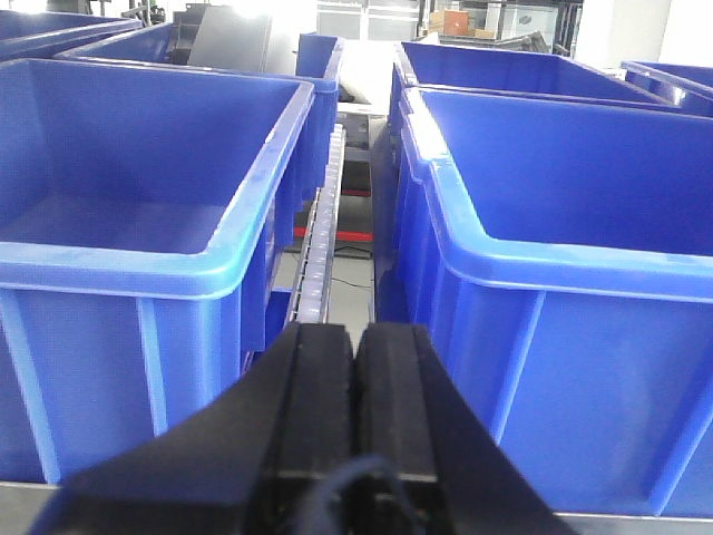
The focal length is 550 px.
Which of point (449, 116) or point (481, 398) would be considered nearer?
point (481, 398)

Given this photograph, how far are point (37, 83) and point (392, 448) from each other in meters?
0.673

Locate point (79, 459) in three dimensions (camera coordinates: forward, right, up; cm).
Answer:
(30.6, -14.6, -12.0)

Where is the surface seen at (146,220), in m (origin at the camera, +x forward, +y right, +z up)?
(0.634, -0.227, 0.026)

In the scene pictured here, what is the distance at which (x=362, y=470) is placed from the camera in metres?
0.074

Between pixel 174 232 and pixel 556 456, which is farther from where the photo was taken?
pixel 174 232

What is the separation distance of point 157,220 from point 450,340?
45.1 cm

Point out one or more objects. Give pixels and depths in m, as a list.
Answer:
- roller track (324,246): 0.657 m

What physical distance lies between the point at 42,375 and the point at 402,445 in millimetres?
252

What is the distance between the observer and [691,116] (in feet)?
1.889

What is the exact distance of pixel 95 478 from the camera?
59 millimetres

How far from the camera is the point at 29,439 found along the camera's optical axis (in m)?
0.289

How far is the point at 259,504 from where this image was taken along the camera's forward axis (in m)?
0.062

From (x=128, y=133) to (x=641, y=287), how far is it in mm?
563

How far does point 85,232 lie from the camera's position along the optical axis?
23.53 inches

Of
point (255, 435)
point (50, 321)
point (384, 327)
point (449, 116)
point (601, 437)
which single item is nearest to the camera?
point (255, 435)

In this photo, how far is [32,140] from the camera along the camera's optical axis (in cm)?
62.3

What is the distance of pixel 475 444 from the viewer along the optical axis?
7.8 centimetres
